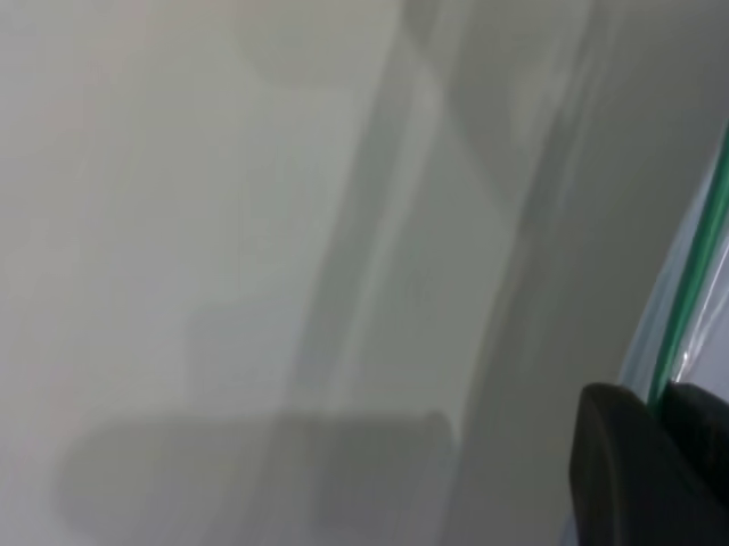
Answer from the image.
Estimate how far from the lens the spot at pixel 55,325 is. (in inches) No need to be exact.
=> about 7 inches
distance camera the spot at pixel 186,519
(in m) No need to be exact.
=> about 0.17 meters
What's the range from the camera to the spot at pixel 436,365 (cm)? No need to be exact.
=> about 19 centimeters
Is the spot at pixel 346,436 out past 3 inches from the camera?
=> yes
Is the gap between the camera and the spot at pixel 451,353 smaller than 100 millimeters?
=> no
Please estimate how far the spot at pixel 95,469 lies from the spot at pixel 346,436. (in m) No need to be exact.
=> about 0.06 meters
